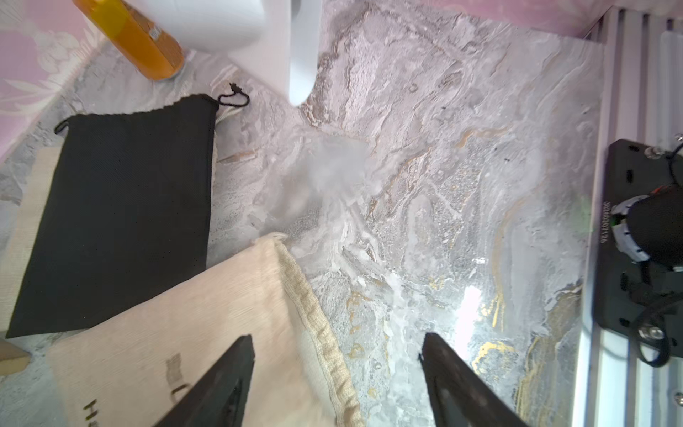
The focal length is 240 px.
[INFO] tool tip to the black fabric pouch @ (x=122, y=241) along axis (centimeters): 15.4
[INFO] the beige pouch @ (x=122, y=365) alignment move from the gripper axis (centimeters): 16.6 left; 9.4 down
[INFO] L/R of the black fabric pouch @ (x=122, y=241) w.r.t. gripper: left
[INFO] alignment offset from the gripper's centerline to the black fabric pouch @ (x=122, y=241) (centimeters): 23.4 left; 5.7 down
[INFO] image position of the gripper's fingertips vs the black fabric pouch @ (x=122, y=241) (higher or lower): lower
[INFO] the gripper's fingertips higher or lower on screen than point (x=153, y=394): higher
